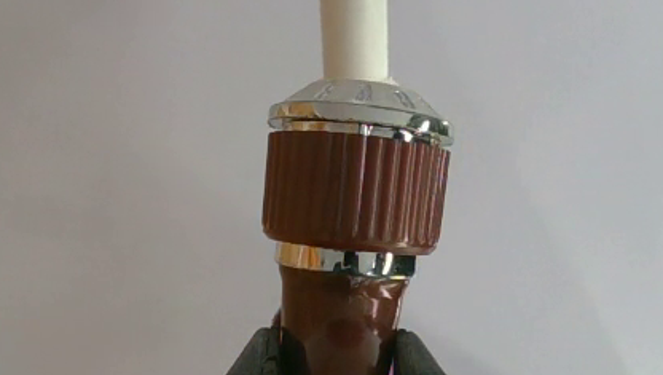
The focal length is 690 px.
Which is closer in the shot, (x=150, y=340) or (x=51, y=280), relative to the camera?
(x=51, y=280)

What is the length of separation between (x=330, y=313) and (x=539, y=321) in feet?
2.071

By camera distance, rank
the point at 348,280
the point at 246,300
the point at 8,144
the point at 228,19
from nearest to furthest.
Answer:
the point at 348,280 → the point at 228,19 → the point at 8,144 → the point at 246,300

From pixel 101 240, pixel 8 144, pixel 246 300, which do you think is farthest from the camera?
pixel 246 300

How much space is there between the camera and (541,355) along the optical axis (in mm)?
737

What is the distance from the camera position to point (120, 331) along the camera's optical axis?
0.674 meters

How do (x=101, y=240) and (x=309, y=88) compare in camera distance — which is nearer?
(x=309, y=88)

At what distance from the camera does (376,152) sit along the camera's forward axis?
12.6 cm

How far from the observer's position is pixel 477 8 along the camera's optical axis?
50.7 cm

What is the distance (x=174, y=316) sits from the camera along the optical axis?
669 millimetres

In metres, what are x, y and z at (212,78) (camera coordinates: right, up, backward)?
(-0.087, 0.078, -0.521)

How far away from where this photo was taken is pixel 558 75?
54.7 cm

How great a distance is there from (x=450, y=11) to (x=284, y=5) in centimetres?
11.8

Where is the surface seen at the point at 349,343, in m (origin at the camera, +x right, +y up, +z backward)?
(0.003, -0.029, -0.123)

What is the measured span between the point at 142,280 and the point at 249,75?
9.25 inches

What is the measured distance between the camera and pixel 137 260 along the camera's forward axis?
622 millimetres

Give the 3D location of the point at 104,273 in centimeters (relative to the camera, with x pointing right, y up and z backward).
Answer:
(-20.8, -8.0, -62.8)

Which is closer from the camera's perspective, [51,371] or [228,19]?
[228,19]

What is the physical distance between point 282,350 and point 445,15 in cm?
42.0

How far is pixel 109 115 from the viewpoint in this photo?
21.01 inches

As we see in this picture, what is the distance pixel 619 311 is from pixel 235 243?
0.409 m

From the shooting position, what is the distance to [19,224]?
1.935 feet

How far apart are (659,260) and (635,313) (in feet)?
0.237
